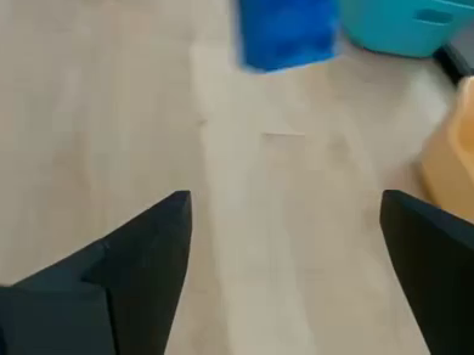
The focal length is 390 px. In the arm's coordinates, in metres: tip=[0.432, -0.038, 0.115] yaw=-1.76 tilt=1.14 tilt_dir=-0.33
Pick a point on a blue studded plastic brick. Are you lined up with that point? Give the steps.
Blue studded plastic brick: at (288, 1)
Spot straight below the gripper: (199, 336)
Offset right in the image ≈ -0.005 m (as if seen from straight overhead; perspective puts the point's pixel right of the landing spot)
Offset up in the image ≈ 0.065 m
Image right, in the arm's axes = (cos(yaw), sin(yaw)) = (cos(-1.76), sin(-1.76)) = (-0.188, -0.982)
Image up, in the arm's axes = (-sin(yaw), cos(yaw)) = (0.982, -0.188)
Move = offset right × image right + offset up × image up = -0.005 × (-0.188, -0.982) + 0.065 × (0.982, -0.188) = (0.065, -0.007) m
New position = tip + move = (0.432, -0.038) + (0.065, -0.007) = (0.497, -0.045) m
Length of the move = √(0.065² + (-0.007)²) = 0.065 m
Lined up (within 0.02 m)? 0.065 ≥ 0.02, so no
